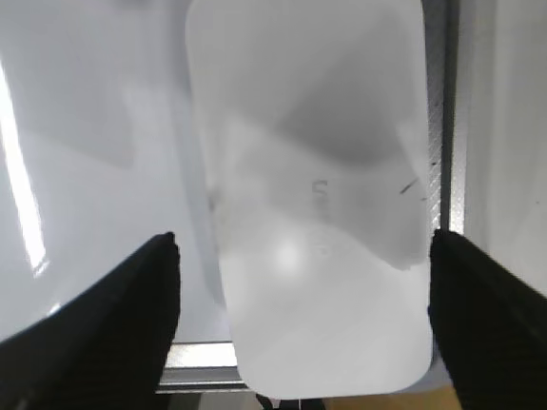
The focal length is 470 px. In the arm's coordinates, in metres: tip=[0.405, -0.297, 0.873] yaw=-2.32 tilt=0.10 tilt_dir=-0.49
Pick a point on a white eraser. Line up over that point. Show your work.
White eraser: pixel (309, 172)
Where the gripper would land: (302, 244)
Offset right in the picture ≈ 0.002 m
Offset up in the picture ≈ 0.021 m
Picture right, in the arm's axes = (cos(yaw), sin(yaw)) = (cos(-2.32), sin(-2.32)) = (-0.681, -0.732)
Picture up, in the arm's axes = (-sin(yaw), cos(yaw)) = (0.732, -0.681)
Move = offset right × picture right + offset up × picture up = 0.002 × (-0.681, -0.732) + 0.021 × (0.732, -0.681) = (0.014, -0.016) m
Goal = tip + move = (0.405, -0.297) + (0.014, -0.016) = (0.419, -0.313) m
Distance to move = √(0.014² + (-0.016)²) = 0.021 m
Lined up before the move (within 0.02 m)? 0.021 ≥ 0.02, so no
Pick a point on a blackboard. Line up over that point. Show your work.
Blackboard: pixel (86, 144)
Where the gripper would land: (302, 244)
Offset right in the picture ≈ -0.073 m
Offset up in the picture ≈ 0.018 m
Picture right, in the arm's axes = (cos(yaw), sin(yaw)) = (cos(-2.32), sin(-2.32)) = (-0.681, -0.732)
Picture up, in the arm's axes = (-sin(yaw), cos(yaw)) = (0.732, -0.681)
Move = offset right × picture right + offset up × picture up = -0.073 × (-0.681, -0.732) + 0.018 × (0.732, -0.681) = (0.063, 0.041) m
Goal = tip + move = (0.405, -0.297) + (0.063, 0.041) = (0.468, -0.256) m
Distance to move = √(0.063² + 0.041²) = 0.075 m
Lined up before the move (within 0.02 m)? 0.075 ≥ 0.02, so no
